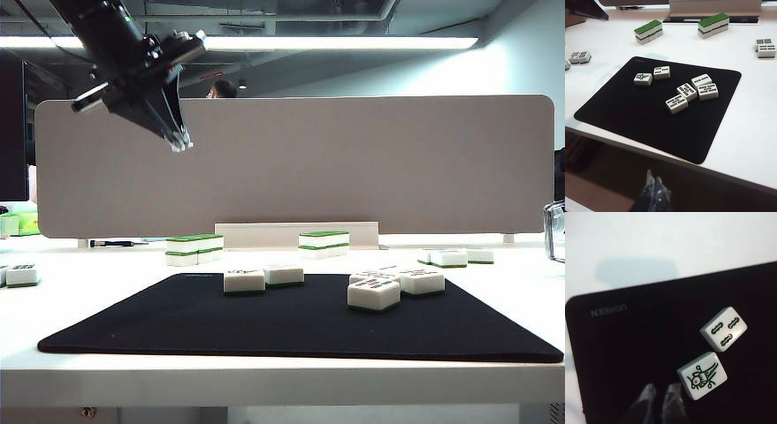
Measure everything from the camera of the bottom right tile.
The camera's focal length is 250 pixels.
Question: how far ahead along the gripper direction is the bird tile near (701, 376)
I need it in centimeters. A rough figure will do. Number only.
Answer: 12

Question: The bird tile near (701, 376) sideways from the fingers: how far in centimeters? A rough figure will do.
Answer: right by 3

